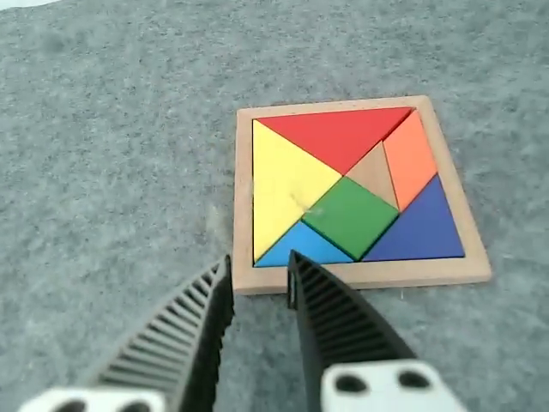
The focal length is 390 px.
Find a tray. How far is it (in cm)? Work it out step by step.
Position in the image: (244, 189)
Opposite edges: (234, 202), (461, 188)
Size in the image = sqrt((461 - 234)^2 + (202 - 188)^2) = 227 px
Real size: about 12.1 cm
Distance = focal length * real size / size in the image = 390 * 12.1 / 227 = 20.8 cm
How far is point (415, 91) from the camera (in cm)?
26.0
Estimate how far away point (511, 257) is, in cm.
19.3
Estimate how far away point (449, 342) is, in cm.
17.3
